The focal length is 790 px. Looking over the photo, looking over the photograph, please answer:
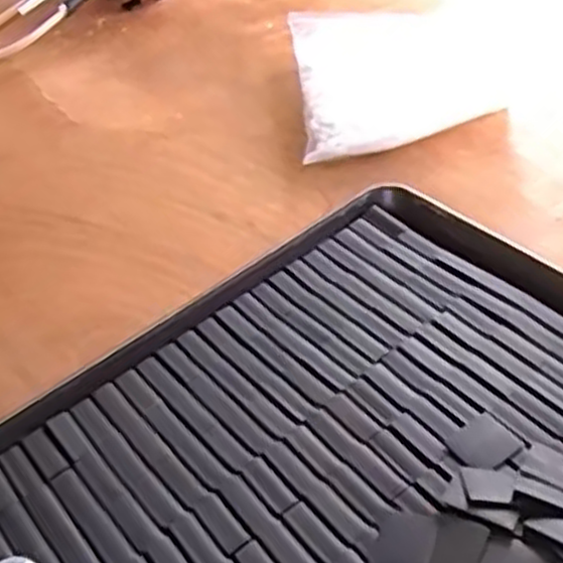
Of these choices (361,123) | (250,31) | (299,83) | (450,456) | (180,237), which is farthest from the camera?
(250,31)

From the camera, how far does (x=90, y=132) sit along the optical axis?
693mm

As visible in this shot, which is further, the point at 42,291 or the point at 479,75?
the point at 479,75

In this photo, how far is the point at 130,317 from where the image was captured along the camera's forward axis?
538 millimetres

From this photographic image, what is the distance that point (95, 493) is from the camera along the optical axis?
42.3 cm

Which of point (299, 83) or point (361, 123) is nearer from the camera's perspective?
point (361, 123)

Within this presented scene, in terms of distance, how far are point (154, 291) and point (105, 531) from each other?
18.4 cm

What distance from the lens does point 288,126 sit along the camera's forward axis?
675 mm

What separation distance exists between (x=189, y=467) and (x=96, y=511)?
2.00 inches

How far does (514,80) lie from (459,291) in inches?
11.65

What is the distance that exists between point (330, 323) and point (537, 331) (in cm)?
12.3

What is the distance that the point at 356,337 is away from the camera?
19.20 inches

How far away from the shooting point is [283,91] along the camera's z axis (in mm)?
721

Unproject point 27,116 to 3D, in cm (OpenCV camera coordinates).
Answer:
(-23.6, -15.4, 71.1)

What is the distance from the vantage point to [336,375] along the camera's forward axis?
46.6cm

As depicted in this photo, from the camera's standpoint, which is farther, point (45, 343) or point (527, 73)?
point (527, 73)

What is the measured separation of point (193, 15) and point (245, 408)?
1.833ft

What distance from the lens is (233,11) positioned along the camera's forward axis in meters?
0.871

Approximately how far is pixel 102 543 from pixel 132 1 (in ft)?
2.244

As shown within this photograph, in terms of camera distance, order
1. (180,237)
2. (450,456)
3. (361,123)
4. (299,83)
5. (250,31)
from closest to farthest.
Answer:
1. (450,456)
2. (180,237)
3. (361,123)
4. (299,83)
5. (250,31)

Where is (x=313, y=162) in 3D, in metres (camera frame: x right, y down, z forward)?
(0.026, -0.097, 0.633)

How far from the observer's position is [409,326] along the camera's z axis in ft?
1.615

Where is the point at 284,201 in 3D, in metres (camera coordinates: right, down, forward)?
(0.002, -0.064, 0.620)
